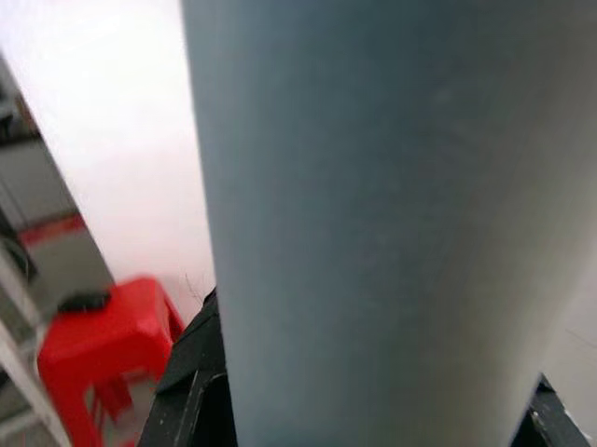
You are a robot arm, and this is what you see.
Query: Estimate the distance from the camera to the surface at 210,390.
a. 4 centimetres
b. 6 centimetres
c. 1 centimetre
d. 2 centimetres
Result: b
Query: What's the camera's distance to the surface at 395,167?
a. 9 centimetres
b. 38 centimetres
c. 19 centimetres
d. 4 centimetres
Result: d
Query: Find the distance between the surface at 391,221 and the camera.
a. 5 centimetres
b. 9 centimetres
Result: a
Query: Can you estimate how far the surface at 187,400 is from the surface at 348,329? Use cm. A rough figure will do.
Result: 3 centimetres
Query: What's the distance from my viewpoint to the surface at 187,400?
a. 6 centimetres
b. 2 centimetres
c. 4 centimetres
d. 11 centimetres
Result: a
